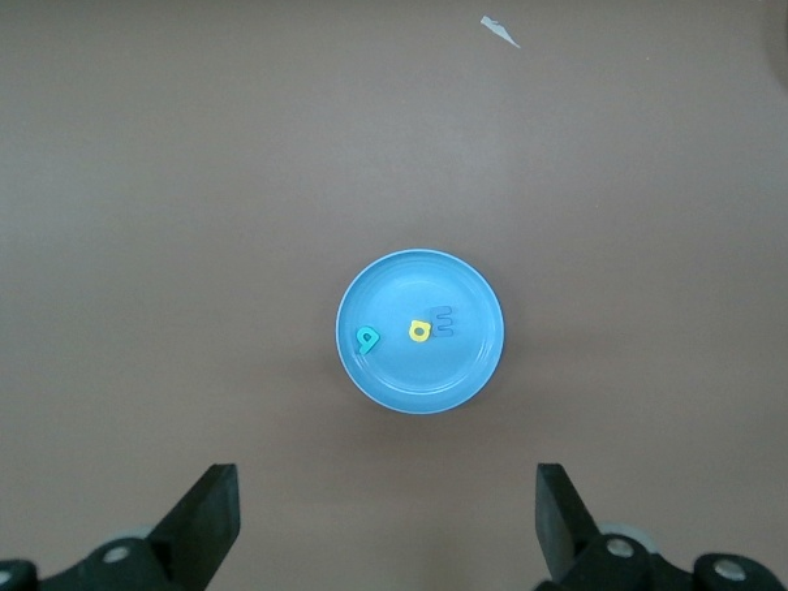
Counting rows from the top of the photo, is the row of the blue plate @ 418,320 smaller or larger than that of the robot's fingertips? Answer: smaller
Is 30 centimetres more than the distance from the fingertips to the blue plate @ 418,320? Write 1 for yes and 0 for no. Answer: 0
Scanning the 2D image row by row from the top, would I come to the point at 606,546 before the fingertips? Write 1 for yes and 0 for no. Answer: 0
